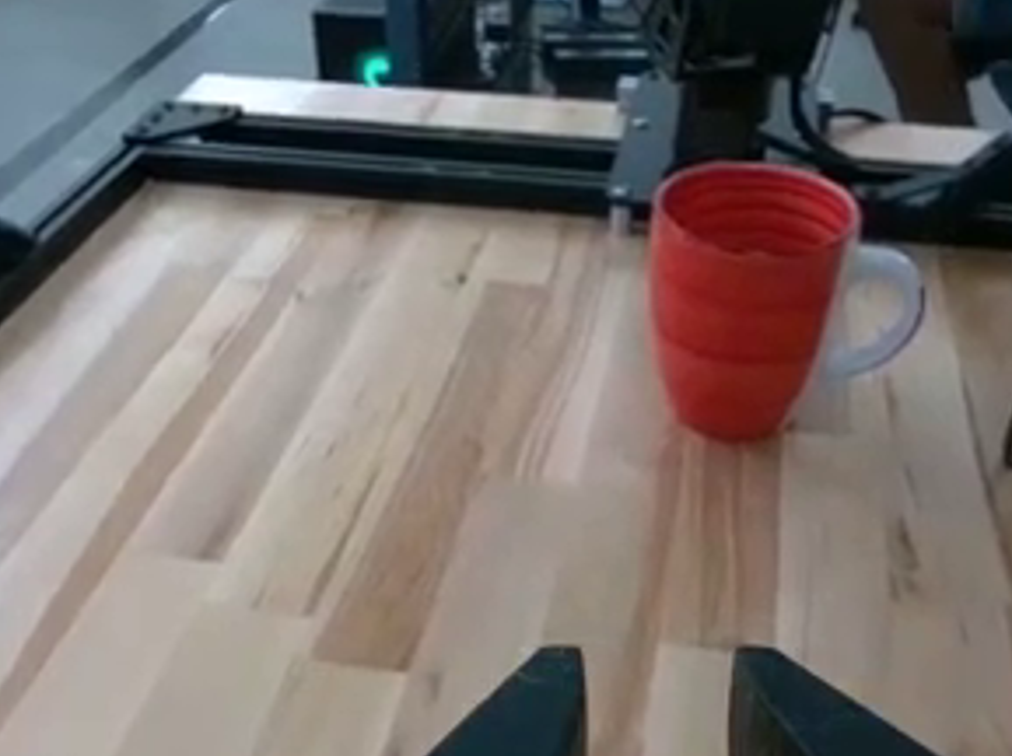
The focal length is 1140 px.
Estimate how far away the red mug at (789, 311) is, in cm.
49.0
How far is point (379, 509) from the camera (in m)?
0.487
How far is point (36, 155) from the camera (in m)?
2.803
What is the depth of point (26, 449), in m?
0.515
